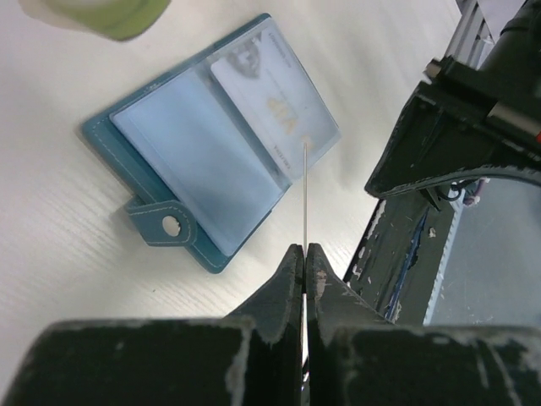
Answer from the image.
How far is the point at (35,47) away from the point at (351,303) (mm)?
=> 182mm
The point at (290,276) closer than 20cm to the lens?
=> yep
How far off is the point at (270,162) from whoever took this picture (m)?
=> 0.241m
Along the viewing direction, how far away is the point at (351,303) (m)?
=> 0.083m
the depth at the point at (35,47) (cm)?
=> 17.7cm
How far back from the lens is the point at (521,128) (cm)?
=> 18.6cm
